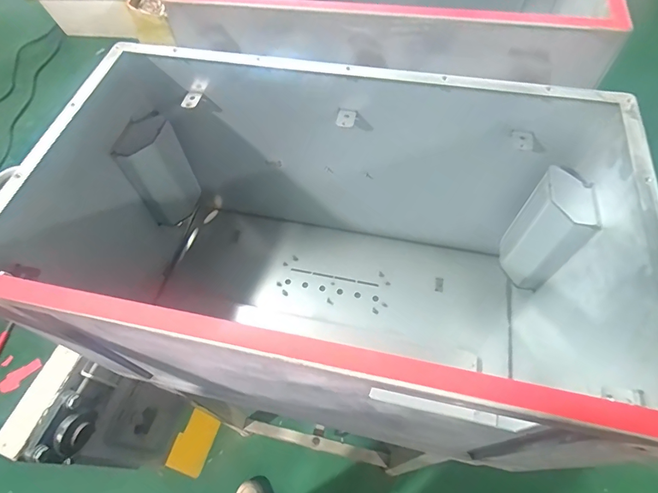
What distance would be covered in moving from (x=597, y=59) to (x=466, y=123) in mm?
156

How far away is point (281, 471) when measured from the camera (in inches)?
44.16

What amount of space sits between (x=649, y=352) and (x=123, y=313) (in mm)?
385

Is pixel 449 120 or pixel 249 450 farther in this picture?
pixel 249 450

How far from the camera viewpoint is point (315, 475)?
112.3 centimetres

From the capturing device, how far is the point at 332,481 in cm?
112.3

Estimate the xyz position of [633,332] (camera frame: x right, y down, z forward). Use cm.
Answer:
(24.1, 6.8, 32.8)

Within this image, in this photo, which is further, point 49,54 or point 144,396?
point 49,54

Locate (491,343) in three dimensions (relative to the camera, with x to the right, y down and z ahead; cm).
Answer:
(22.9, 13.8, 57.8)

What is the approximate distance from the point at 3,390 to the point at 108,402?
144 millimetres

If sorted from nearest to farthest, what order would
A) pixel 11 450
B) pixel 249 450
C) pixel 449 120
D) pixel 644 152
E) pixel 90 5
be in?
pixel 644 152
pixel 449 120
pixel 11 450
pixel 90 5
pixel 249 450

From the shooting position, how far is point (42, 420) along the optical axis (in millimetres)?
521

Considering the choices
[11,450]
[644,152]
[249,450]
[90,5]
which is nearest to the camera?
[644,152]

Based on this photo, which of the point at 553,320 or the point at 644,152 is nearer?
the point at 644,152

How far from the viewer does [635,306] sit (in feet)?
1.081

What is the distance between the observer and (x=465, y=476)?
1.118 m

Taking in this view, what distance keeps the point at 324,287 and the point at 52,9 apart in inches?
38.79

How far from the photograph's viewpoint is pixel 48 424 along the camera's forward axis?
0.524 m

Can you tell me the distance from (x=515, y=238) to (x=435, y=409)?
263 mm

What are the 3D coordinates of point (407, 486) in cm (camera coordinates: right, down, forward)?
(21.2, 66.0, 111.1)

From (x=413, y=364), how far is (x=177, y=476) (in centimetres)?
116.4

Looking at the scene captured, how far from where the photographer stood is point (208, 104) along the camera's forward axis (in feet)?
1.629

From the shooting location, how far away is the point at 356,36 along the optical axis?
48.1 centimetres
